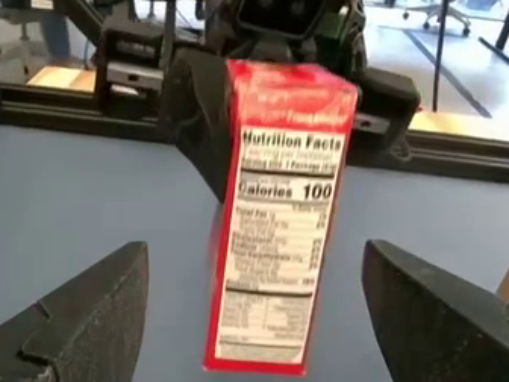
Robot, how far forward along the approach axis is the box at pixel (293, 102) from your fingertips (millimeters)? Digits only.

57

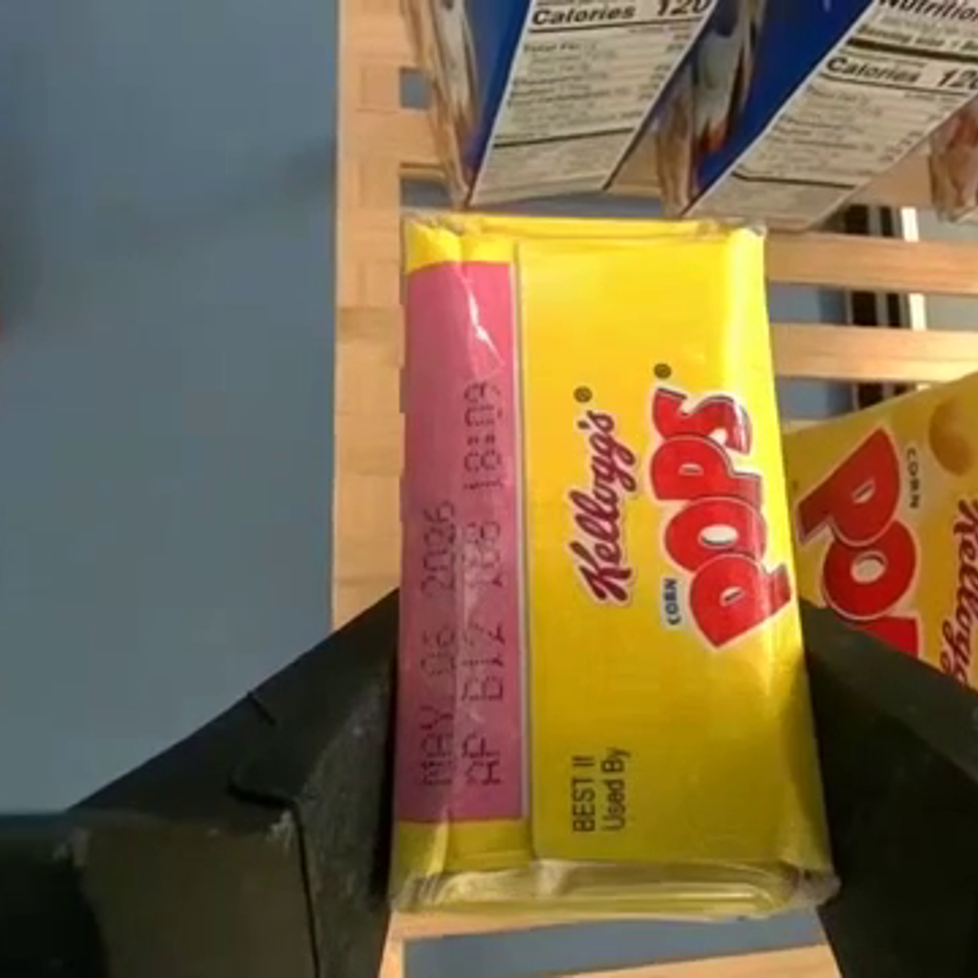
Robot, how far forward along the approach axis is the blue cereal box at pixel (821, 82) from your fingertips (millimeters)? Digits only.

92

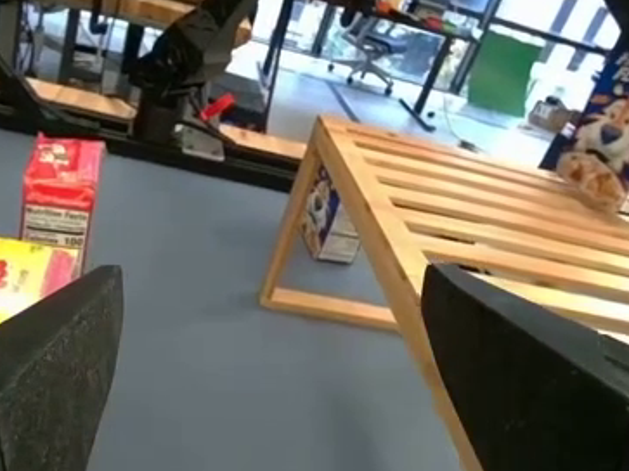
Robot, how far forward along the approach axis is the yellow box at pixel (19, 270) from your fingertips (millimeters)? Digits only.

120

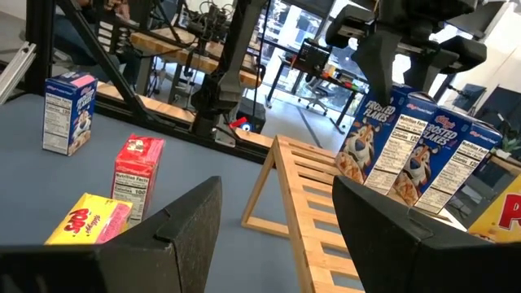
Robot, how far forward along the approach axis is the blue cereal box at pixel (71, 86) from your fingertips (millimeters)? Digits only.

300

